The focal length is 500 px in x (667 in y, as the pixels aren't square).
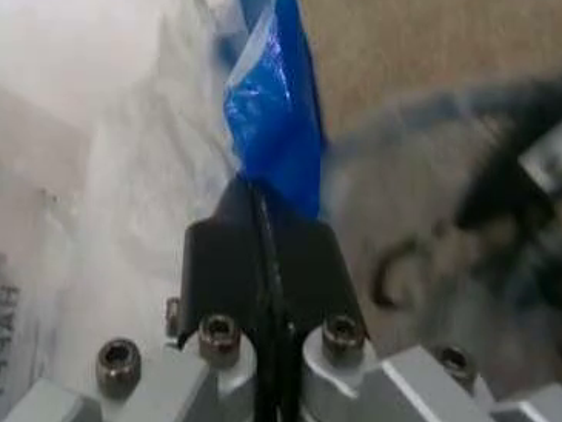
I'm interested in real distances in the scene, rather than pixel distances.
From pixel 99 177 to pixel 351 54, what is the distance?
358 millimetres

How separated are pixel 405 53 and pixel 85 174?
394mm

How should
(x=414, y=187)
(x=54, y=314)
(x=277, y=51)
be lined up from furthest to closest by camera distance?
1. (x=54, y=314)
2. (x=414, y=187)
3. (x=277, y=51)

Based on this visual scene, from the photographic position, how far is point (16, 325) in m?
0.349

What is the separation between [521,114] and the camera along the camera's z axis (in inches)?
6.97

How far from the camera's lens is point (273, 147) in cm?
13.8

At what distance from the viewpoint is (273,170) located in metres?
0.140

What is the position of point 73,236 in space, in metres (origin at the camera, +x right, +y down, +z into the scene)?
(-0.182, 0.017, 0.418)

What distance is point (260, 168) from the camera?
0.139m

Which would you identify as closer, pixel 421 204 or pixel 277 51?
pixel 277 51

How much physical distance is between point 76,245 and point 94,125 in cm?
10.2

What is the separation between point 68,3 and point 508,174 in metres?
0.414

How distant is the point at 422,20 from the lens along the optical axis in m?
0.629

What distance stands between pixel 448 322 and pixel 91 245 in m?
0.323

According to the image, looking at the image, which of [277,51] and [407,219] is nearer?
[277,51]

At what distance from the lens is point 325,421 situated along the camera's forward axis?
0.299 ft

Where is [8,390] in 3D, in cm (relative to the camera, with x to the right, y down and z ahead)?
(-18.9, 9.4, 32.5)

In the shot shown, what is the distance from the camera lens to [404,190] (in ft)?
0.679

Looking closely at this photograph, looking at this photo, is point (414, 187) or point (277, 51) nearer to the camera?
point (277, 51)

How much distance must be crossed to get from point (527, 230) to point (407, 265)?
0.043 m

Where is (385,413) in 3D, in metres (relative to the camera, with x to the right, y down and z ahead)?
(0.016, 0.023, 0.080)

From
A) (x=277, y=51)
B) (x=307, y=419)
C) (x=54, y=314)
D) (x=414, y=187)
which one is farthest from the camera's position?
(x=54, y=314)

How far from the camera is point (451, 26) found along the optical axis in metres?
0.609
